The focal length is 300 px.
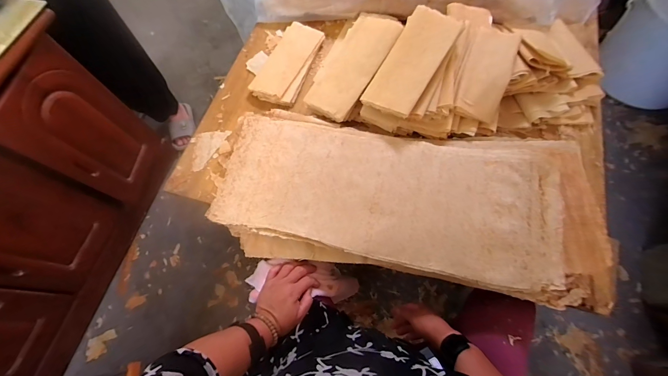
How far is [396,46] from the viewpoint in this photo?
716 millimetres

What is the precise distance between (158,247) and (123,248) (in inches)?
5.09

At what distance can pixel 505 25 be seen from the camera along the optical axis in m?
0.833

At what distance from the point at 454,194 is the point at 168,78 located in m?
1.613

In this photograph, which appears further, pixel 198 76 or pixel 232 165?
pixel 198 76

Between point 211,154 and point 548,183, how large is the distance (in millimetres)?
769

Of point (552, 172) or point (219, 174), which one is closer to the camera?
point (552, 172)

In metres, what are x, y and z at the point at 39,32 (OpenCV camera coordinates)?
(-0.747, -0.393, 0.766)

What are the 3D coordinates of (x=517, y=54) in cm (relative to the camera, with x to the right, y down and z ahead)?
(43.8, -31.8, 72.2)

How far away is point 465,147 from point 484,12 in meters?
0.404

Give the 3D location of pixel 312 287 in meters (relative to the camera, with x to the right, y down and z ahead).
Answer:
(-0.044, 0.201, 0.611)

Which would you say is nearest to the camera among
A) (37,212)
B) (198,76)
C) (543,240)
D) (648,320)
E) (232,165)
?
(543,240)

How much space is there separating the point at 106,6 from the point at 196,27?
2.533 ft

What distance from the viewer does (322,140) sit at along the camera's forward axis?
705mm

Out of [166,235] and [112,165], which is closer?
[112,165]

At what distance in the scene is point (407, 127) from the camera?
0.724 metres

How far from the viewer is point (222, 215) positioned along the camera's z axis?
63.8 cm

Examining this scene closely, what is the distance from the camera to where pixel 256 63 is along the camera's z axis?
903mm

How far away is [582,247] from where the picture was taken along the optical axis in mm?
566

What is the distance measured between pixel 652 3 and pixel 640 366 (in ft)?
3.925

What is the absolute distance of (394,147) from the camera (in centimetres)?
68.5

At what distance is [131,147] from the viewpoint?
1.105 m

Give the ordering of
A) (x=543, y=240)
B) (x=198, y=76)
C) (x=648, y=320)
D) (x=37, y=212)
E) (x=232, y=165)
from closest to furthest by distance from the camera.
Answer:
(x=543, y=240) < (x=232, y=165) < (x=37, y=212) < (x=648, y=320) < (x=198, y=76)
